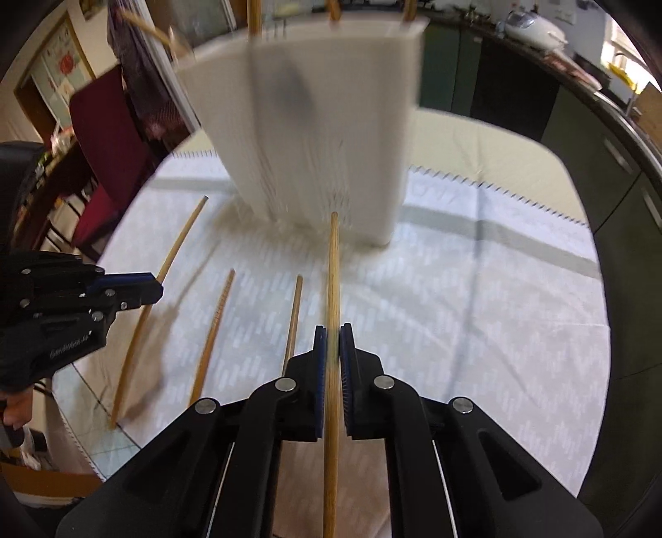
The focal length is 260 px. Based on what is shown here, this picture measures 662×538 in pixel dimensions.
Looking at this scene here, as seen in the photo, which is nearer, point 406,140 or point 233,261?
point 406,140

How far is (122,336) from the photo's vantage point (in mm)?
192

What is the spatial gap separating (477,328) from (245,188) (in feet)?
0.69

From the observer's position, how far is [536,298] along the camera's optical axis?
158mm

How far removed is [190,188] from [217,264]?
5.45 inches

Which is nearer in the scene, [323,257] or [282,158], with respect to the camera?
[282,158]

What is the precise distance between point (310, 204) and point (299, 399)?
5.41 inches

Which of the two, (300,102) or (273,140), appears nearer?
(300,102)

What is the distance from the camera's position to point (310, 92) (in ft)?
0.31

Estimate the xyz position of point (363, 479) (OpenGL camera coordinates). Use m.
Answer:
(0.022, -0.132, -0.123)

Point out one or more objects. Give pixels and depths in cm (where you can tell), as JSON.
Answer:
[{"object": "red chair", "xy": [108, 145]}, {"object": "white patterned cloth", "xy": [475, 311], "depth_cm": 16.3}]

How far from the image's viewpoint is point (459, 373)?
0.479 ft

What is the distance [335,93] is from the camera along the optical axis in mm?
91

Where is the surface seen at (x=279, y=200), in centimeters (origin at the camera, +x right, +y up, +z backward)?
(-3.9, 5.8, -19.1)

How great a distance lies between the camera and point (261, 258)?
209mm

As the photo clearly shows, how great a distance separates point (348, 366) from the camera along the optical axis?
0.315 feet

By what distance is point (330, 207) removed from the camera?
0.17 metres

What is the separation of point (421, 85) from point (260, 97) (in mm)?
1666
